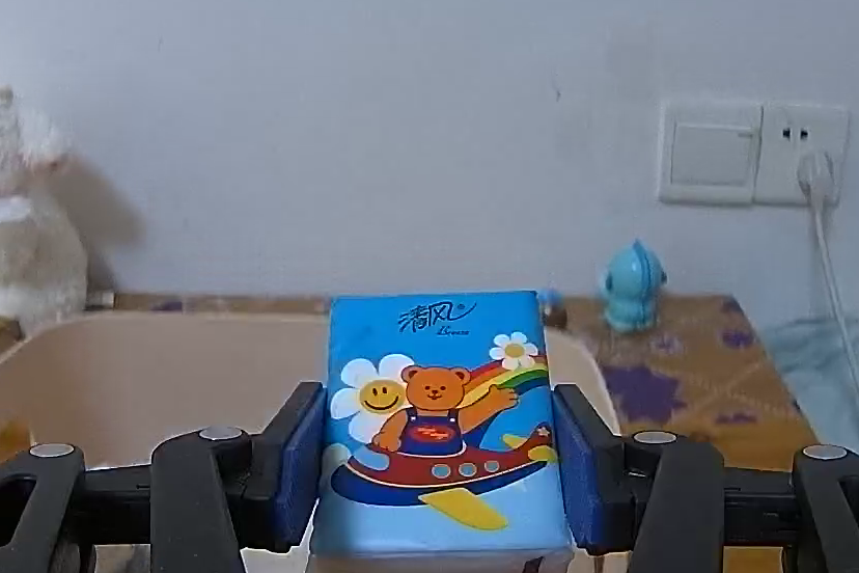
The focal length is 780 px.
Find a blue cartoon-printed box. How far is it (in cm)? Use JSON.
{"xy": [438, 482], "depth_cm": 12.0}
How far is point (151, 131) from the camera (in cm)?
63.0
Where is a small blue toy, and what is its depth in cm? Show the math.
Pixel: (634, 275)
Edges: (619, 331), (644, 244)
Size in pixels = sqrt((644 - 619)^2 + (331 - 244)^2) = 91 px
Real size ≈ 7.4 cm
Distance from the camera = focal length * real size / size in pixels = 780 * 7.4 / 91 = 63.4 cm
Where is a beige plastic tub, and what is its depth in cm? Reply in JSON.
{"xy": [115, 383], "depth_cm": 39.3}
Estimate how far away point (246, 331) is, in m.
0.385
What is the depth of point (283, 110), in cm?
62.2
